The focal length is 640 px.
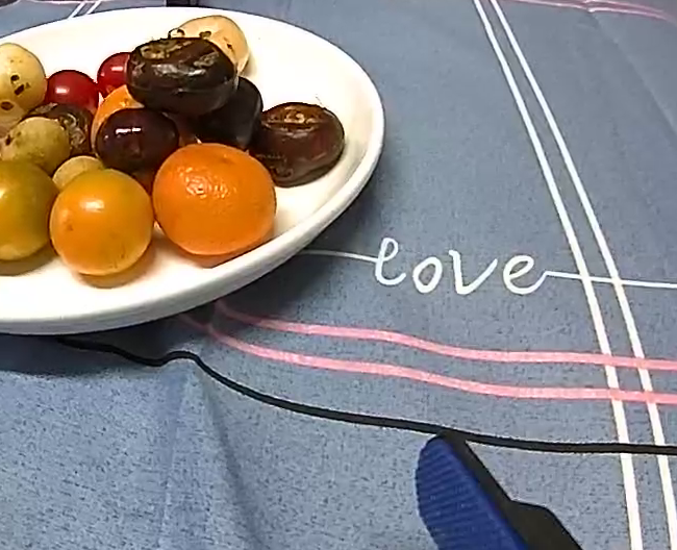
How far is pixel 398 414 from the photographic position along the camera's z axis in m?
0.197

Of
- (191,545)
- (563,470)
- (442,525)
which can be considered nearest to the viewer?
(442,525)

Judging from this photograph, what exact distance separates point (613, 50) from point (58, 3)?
0.428 meters

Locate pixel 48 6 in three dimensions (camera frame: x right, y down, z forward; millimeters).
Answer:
(-226, -223, 451)

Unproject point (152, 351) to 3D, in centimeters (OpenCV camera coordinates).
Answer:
(-6.3, 2.6, 21.1)

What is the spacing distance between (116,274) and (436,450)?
0.153 meters

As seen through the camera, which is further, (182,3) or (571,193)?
(182,3)

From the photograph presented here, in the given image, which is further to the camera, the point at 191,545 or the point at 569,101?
the point at 569,101

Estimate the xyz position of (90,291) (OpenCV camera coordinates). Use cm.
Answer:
(-9.0, 0.6, 22.1)

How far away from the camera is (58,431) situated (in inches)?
7.27

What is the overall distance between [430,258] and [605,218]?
0.086 m

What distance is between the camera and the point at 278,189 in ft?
0.888

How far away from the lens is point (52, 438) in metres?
0.182

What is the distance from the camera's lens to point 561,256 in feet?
0.811

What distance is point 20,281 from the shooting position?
22.1 centimetres

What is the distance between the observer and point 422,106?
12.78 inches

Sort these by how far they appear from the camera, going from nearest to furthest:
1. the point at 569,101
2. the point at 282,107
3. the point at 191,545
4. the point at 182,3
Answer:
the point at 191,545 → the point at 282,107 → the point at 569,101 → the point at 182,3

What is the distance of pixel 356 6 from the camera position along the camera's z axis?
1.360 feet

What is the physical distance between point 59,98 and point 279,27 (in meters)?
0.127

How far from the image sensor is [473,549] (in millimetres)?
97

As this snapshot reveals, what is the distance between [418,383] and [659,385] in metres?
0.088

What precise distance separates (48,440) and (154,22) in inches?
10.49
